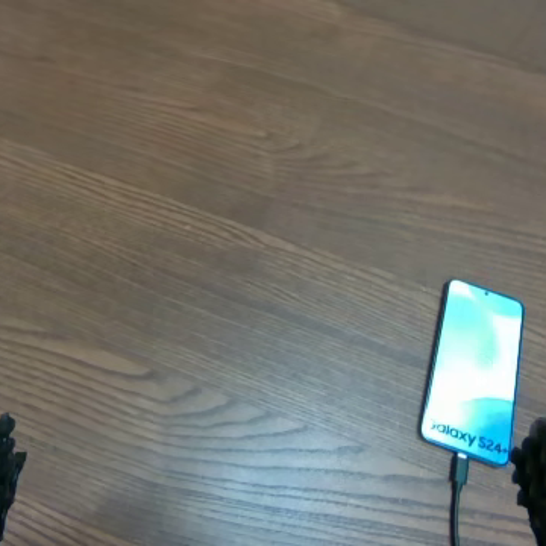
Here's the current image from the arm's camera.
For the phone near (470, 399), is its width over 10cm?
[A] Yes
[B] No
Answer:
B
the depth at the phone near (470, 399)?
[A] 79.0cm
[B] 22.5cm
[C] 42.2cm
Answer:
C
